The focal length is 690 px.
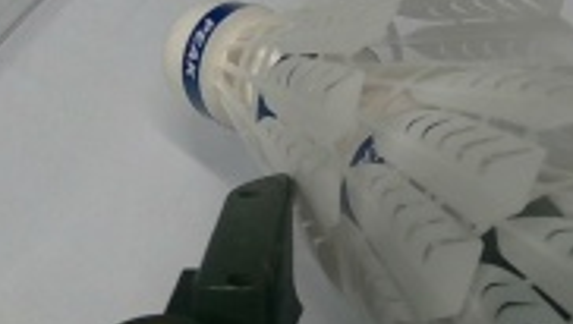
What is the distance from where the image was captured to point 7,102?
0.18 meters

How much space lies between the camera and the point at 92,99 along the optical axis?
0.17 metres

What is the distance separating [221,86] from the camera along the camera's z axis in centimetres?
12.6

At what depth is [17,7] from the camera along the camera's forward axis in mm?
198

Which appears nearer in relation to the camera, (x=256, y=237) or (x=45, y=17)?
(x=256, y=237)

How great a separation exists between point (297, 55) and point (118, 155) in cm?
7.2

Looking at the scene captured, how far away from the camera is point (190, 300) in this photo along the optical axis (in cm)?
7.5

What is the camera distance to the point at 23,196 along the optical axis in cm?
16.7

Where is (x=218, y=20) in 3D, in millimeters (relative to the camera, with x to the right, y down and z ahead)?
(-13, -28, 138)

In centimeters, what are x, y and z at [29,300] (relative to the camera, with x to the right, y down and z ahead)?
(-5.6, 3.1, 15.3)

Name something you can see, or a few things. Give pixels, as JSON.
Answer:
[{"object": "white feathered shuttlecock", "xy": [480, 171]}]

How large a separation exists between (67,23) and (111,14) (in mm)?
13

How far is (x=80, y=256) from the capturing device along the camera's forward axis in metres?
0.15

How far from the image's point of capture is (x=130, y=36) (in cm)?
18.1

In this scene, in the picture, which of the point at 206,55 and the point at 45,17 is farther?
the point at 45,17

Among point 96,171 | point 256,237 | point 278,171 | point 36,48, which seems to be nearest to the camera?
point 256,237
